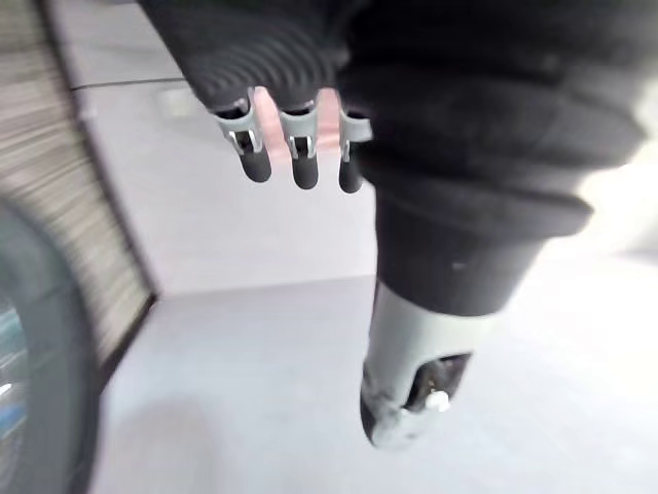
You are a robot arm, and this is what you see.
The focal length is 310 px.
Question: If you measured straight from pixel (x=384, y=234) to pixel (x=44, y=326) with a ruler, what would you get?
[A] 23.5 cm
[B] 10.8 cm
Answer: A

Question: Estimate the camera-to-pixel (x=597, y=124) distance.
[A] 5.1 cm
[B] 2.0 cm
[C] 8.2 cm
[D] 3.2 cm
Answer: A

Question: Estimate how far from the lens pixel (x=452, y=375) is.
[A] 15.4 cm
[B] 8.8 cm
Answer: B

